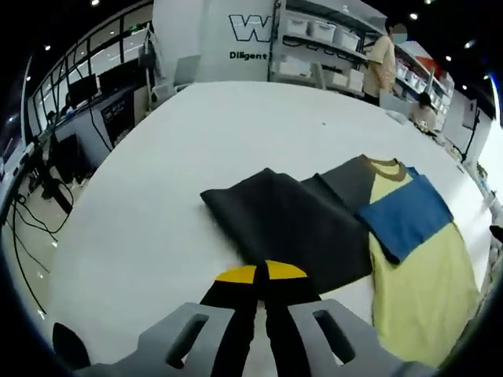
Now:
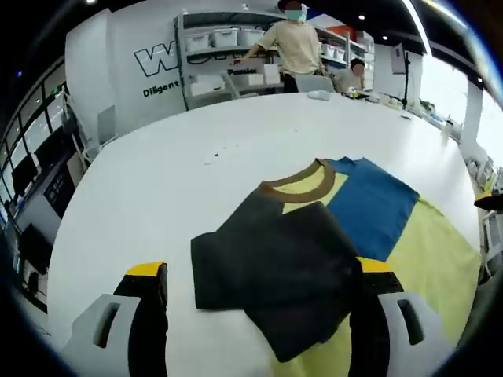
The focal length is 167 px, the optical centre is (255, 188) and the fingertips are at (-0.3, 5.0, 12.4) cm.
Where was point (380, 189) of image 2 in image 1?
[431, 198]
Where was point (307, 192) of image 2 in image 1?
[388, 174]
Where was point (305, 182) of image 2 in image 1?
[388, 168]
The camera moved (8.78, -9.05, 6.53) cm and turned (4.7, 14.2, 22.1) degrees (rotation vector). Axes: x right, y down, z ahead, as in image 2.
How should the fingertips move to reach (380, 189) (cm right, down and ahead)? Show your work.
Match in image 1: (431, 198)
Lens distortion: too large to triangulate
Estimated depth ≈ 21.9 cm
Right of the camera ≈ 20.5 cm
Down from the camera ≈ 0.2 cm
From the fingertips = (right, down, depth) − fingertips = (20.5, 0.2, 21.9) − (-0.3, 5.0, 12.4) = (20.8, -4.8, 9.5) cm
If I closed now, would that point be between the fingertips? no
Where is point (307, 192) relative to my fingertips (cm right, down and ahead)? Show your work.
Match in image 1: (388, 174)
Lens distortion: too large to triangulate
Estimated depth ≈ 23.0 cm
Right of the camera ≈ 7.5 cm
Down from the camera ≈ 0.5 cm
From the fingertips = (right, down, depth) − fingertips = (7.5, 0.5, 23.0) − (-0.3, 5.0, 12.4) = (7.8, -4.5, 10.6) cm
If I closed now, would that point be between the fingertips? no
